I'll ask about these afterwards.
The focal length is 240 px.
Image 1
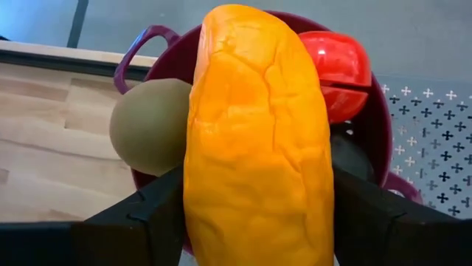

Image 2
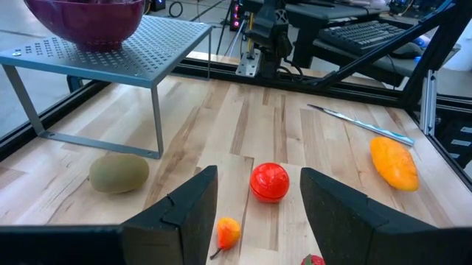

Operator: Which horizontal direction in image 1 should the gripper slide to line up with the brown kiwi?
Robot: Left
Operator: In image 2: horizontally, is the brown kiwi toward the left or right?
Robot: Left
